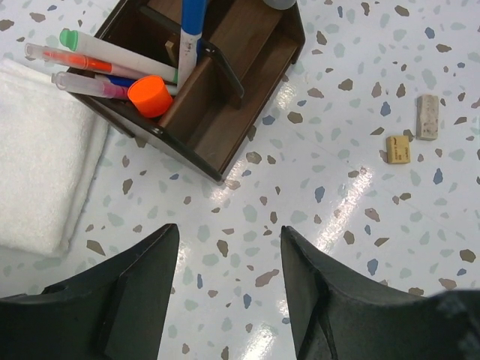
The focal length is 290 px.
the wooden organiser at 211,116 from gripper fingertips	7.3 inches
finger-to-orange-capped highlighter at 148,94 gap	4.5 inches
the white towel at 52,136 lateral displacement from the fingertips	Left 7.8 inches
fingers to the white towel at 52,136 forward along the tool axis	6.6 inches
